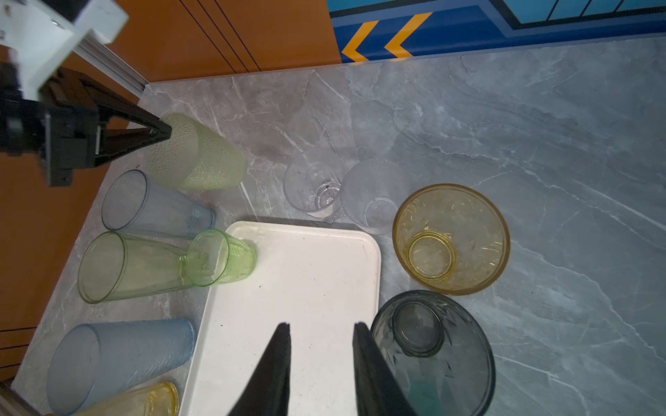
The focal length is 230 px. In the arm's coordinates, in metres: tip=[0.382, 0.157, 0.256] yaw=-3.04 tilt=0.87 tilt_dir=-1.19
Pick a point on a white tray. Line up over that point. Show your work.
White tray: pixel (310, 286)
Going straight down, the gripper lands at: (379, 306)
Offset right in the picture ≈ -0.098 m
Offset up in the picture ≈ 0.024 m
Picture right, in the arm's axes = (cos(yaw), sin(yaw)) = (cos(-3.04), sin(-3.04)) = (-0.995, -0.101)
Picture up, in the arm's axes = (-sin(yaw), cos(yaw)) = (0.101, -0.995)
Move = offset right × picture right + offset up × picture up = -0.098 × (-0.995, -0.101) + 0.024 × (0.101, -0.995) = (0.100, -0.014) m
Goal = tip + move = (0.382, 0.157) + (0.100, -0.014) = (0.482, 0.143) m
Distance to move = √(0.100² + (-0.014)²) = 0.101 m
Lined up before the move (within 0.02 m)? 0.101 ≥ 0.02, so no
